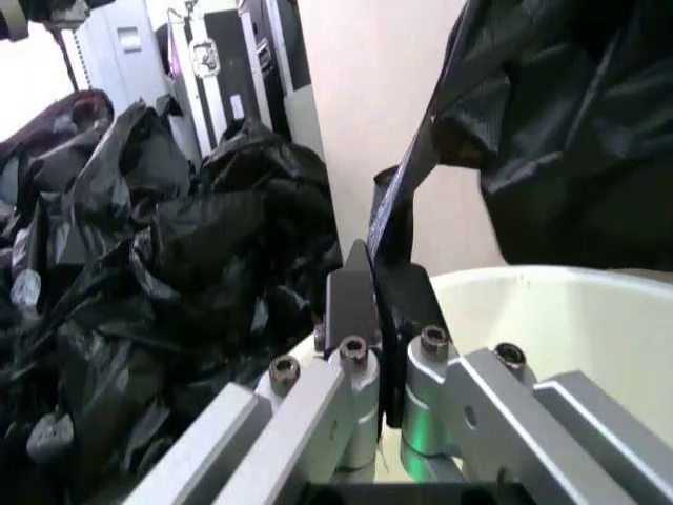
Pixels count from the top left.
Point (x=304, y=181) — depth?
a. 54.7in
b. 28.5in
b
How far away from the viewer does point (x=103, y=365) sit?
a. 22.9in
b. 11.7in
a
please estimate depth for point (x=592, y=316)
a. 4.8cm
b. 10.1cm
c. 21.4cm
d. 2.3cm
c
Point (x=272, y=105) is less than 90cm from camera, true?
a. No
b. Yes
a
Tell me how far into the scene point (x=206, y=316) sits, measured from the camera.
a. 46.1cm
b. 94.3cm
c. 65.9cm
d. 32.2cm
c
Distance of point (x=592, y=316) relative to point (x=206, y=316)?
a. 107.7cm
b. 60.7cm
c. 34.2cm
b
